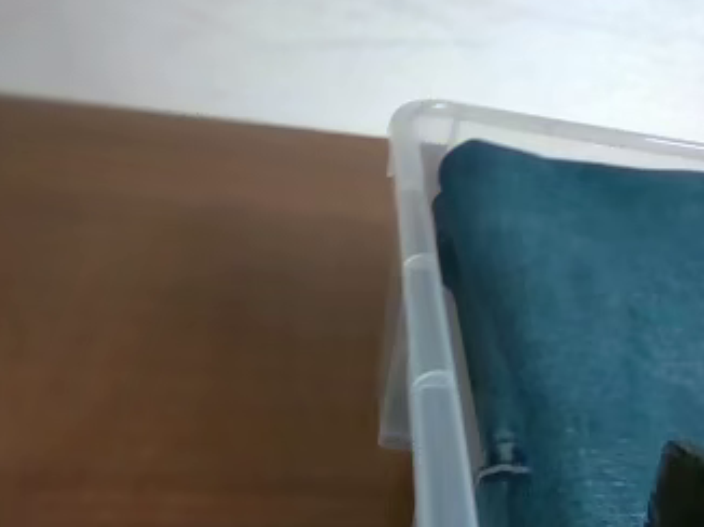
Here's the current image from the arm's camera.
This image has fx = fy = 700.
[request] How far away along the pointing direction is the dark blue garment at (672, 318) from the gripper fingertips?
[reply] Ignoring sideways offset, the dark blue garment at (672, 318) is ahead of the fingertips along the gripper's axis by 11.7 centimeters.
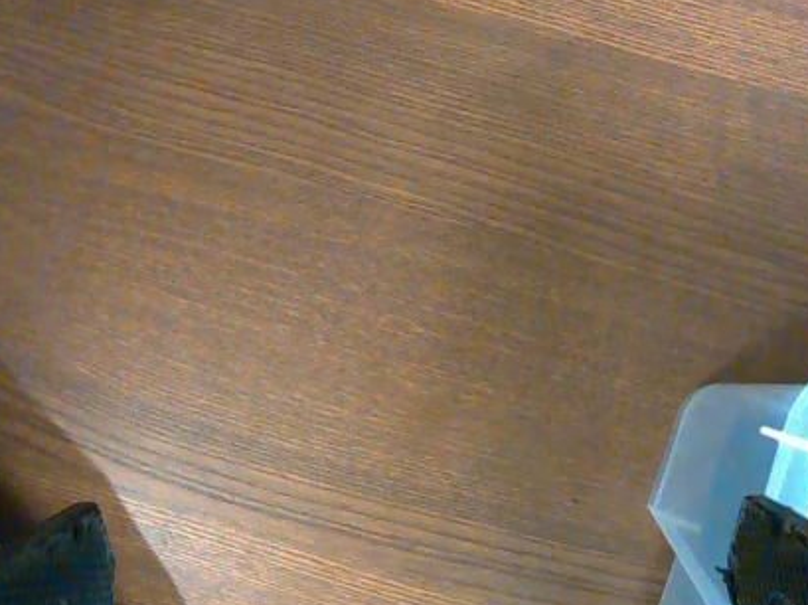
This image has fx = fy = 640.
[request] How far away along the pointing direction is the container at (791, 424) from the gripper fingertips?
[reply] Ignoring sideways offset, the container at (791, 424) is ahead of the fingertips along the gripper's axis by 8.3 centimeters.
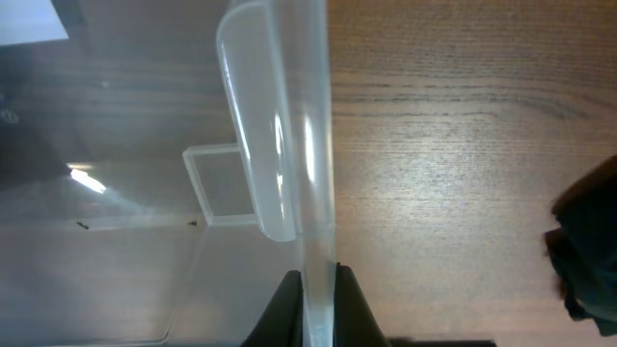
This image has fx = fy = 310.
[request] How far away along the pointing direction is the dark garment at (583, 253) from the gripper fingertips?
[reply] Ignoring sideways offset, the dark garment at (583, 253) is ahead of the fingertips along the gripper's axis by 12.9 centimeters.
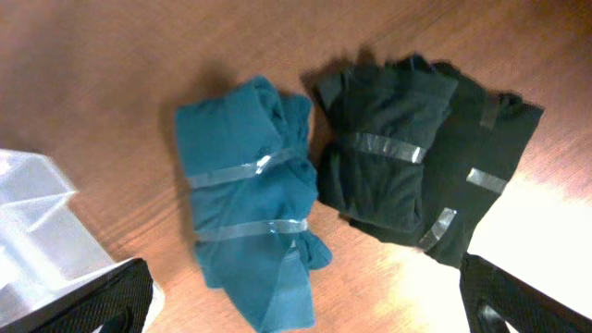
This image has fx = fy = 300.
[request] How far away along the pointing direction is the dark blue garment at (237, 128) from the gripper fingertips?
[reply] Ignoring sideways offset, the dark blue garment at (237, 128) is ahead of the fingertips along the gripper's axis by 17.7 centimeters.
